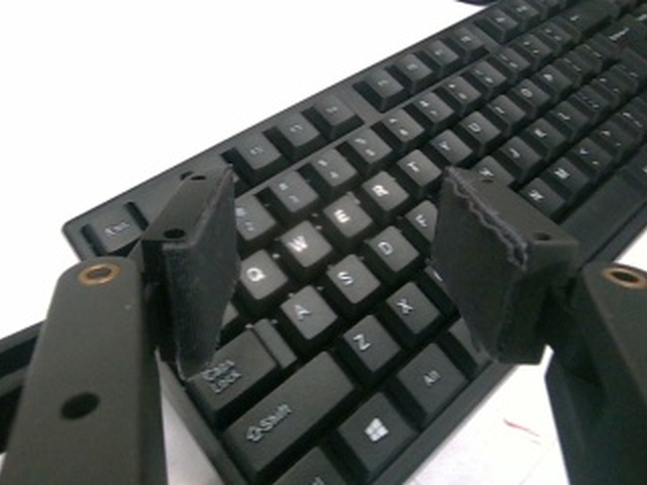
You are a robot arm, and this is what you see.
What's the camera depth reading for the keyboard located at (486,112)? Tell me briefly. Answer: 19.5 centimetres or so.
How far off is pixel (368,437) from pixel (512,378)? Tell me briefly. Answer: Estimated: 6.4 centimetres.
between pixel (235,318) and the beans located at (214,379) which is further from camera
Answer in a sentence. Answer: I don't see the beans anywhere in the frame.
So how far away from us is pixel (286,170) in this picture? Answer in a sentence. Answer: It's 16.3 centimetres away.
